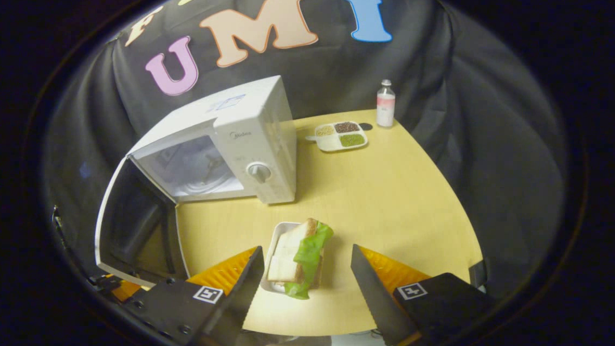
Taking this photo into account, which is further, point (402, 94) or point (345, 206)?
point (402, 94)

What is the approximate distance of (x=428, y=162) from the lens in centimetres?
40.7

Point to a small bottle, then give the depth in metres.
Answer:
(385, 103), 0.476 metres

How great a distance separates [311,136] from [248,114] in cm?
34.6

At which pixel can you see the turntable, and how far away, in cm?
(196,171), 49.1 cm

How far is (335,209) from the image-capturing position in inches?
14.55

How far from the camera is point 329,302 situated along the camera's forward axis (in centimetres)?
22.3

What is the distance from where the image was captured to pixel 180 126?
0.279 m

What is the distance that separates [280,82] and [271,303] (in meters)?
0.575

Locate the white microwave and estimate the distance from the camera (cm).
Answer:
(261, 135), 25.3 cm

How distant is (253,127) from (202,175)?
0.346 m

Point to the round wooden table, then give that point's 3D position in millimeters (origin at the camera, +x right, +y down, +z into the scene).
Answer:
(392, 196), at (193, 60, 362)

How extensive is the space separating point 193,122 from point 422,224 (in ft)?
1.695

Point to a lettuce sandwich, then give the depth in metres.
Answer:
(299, 250), 0.192 metres

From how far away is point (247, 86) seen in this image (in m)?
0.375

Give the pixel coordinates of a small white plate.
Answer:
(278, 234)

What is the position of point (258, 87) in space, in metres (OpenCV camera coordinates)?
(-0.112, -0.224, 0.343)

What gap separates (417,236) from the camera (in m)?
0.280

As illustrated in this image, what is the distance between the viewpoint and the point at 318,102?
630 mm

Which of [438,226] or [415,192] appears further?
[415,192]

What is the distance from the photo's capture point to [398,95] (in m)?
0.587

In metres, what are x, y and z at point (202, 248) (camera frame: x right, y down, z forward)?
(-0.267, 0.213, 0.344)

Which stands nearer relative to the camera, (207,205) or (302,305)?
(302,305)
